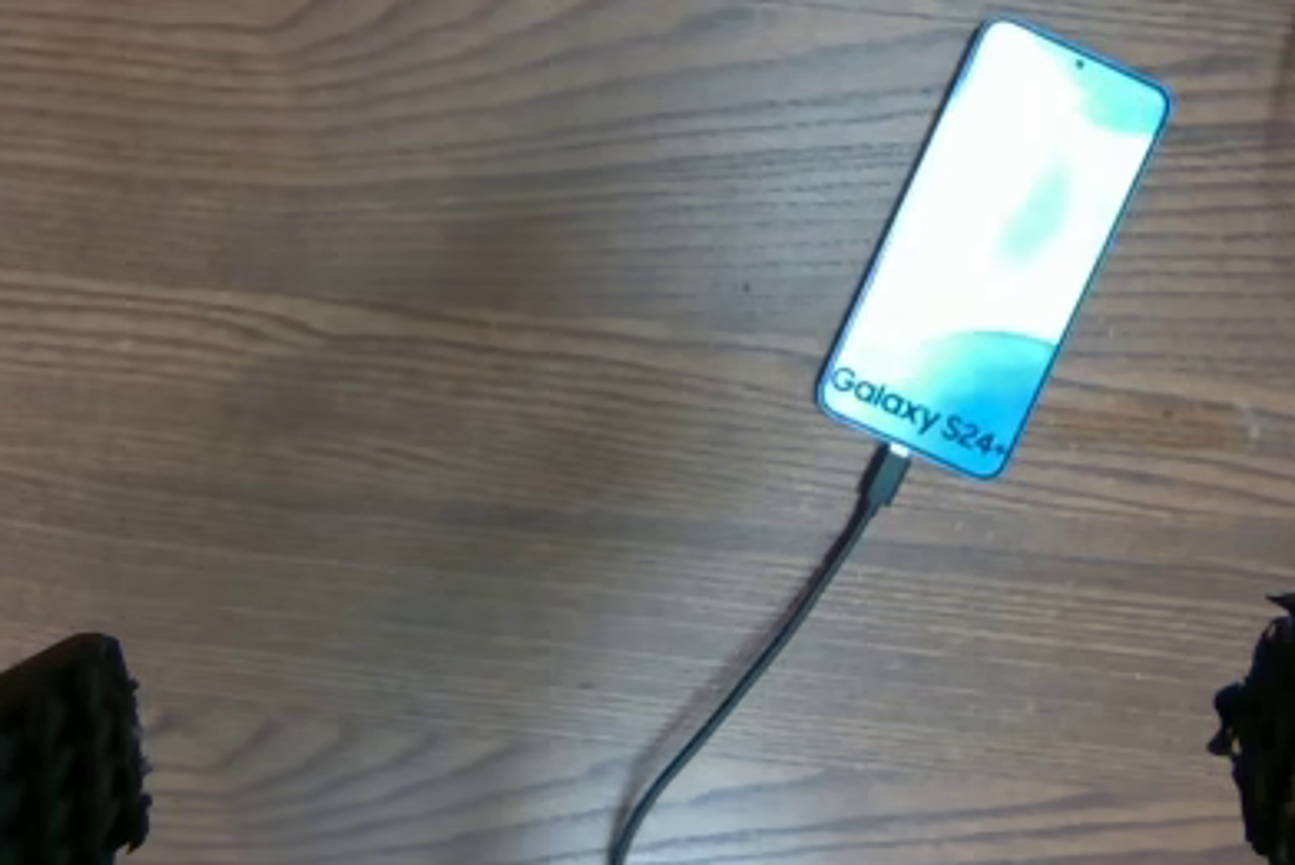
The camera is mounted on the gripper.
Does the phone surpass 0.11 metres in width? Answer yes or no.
No
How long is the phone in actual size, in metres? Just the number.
0.157
